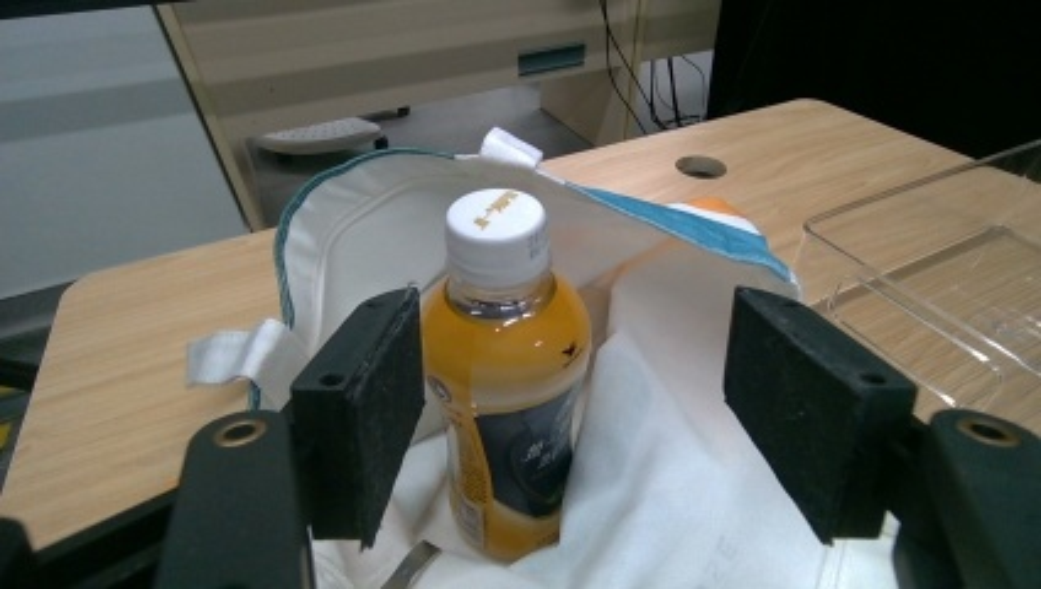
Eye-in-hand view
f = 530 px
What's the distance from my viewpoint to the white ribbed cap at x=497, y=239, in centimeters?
14.5 centimeters

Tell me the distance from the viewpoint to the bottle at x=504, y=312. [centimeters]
16.0 centimeters

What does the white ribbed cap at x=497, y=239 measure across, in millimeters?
28 millimeters

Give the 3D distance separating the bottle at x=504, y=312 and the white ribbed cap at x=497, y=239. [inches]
1.0 inches

